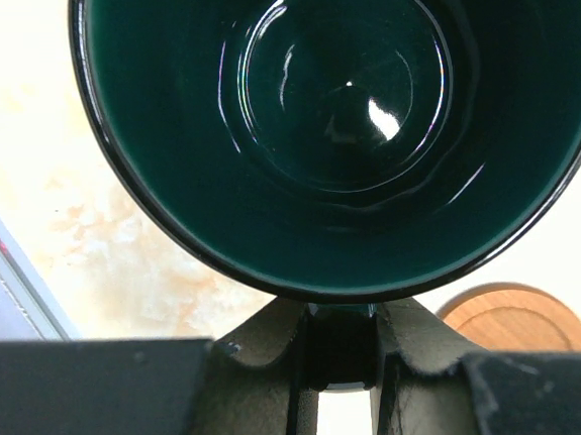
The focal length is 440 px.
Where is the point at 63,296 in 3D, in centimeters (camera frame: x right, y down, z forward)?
(-12.5, 4.4, 25.8)

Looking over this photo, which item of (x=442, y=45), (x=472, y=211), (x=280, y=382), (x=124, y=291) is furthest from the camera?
(x=124, y=291)

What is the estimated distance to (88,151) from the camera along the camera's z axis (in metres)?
0.246

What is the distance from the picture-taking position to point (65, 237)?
25.5 centimetres

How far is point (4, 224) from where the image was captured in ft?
0.851

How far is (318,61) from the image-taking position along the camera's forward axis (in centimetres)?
13.8

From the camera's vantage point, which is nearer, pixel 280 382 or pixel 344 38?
pixel 280 382

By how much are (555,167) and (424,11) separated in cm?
7.2

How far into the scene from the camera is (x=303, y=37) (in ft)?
0.451

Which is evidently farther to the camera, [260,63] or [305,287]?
[260,63]

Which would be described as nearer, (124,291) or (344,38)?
(344,38)

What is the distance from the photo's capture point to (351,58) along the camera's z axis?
0.136 meters

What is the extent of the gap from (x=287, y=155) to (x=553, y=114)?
8.0 centimetres

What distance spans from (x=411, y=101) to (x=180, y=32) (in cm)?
7.0

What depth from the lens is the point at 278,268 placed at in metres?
0.092

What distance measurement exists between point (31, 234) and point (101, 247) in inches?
1.57

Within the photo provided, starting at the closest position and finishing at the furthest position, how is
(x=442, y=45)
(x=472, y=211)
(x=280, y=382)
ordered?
1. (x=280, y=382)
2. (x=472, y=211)
3. (x=442, y=45)

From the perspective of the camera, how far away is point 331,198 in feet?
0.455

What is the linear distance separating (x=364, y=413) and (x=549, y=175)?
19.6 cm

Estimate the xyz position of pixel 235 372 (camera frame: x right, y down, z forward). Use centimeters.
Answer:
(-0.5, 1.5, 4.3)

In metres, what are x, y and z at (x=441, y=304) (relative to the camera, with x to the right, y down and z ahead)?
(0.080, 0.046, 0.223)

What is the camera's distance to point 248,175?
0.131 metres

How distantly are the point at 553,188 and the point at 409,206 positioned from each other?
1.92 inches
